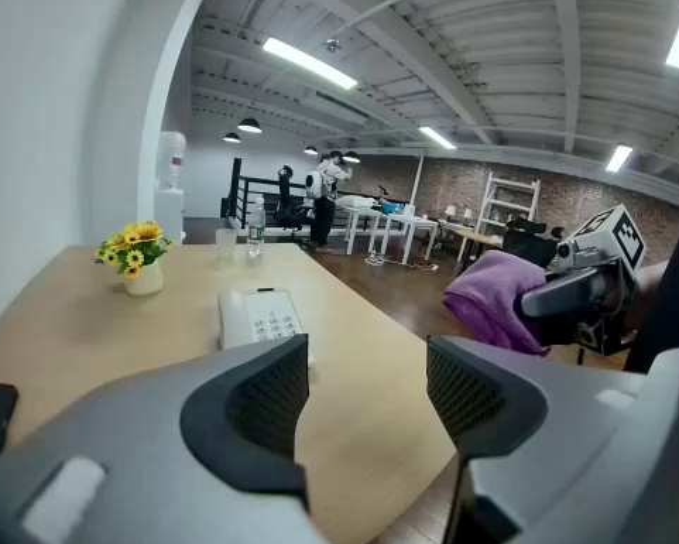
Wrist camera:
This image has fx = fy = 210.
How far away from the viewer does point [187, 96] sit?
Looks like 313.7 centimeters.
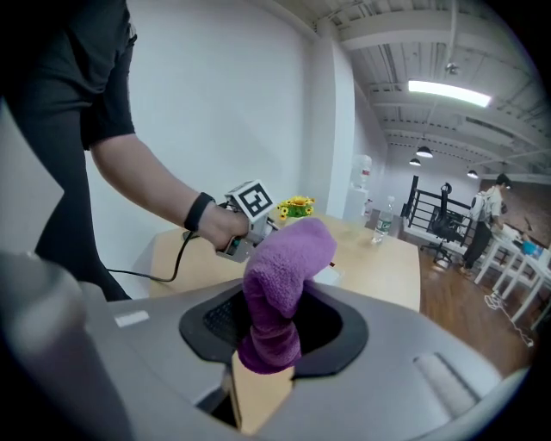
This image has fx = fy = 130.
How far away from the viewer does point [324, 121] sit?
Looks like 101.7 centimeters.
